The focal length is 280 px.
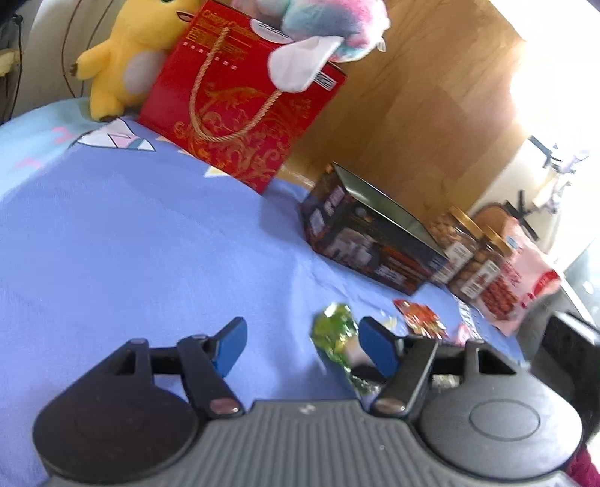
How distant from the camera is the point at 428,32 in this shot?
327 mm

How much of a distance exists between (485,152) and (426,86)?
196mm

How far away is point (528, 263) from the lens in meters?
0.527

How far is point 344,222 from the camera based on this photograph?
1.066 ft

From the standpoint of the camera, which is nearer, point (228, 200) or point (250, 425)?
point (250, 425)

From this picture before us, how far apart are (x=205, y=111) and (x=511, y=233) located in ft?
2.252

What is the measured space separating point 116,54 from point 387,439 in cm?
42.7

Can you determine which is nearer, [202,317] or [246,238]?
[202,317]

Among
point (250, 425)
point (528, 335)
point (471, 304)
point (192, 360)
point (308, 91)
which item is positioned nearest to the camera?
point (250, 425)

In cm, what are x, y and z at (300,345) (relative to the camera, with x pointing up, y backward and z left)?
(-7.2, -21.8, 0.6)

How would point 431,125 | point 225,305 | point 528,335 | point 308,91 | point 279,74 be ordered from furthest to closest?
point 528,335 → point 431,125 → point 308,91 → point 279,74 → point 225,305

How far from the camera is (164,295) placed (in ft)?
0.578

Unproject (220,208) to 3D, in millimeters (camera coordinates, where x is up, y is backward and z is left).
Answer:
(51, -283, 92)

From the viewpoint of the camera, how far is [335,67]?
0.923 feet

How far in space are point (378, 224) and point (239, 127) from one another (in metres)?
0.213

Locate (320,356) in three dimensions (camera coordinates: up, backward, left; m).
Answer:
(-0.083, -0.223, -0.011)

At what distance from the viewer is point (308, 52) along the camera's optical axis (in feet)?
0.795

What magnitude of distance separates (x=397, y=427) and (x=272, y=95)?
0.341 metres

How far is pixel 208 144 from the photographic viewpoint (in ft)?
1.063

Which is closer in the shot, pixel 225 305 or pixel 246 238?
pixel 225 305

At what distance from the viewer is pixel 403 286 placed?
0.406 meters

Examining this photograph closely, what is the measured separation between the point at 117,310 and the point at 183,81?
0.932 feet

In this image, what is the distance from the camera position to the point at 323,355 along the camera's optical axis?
224 mm
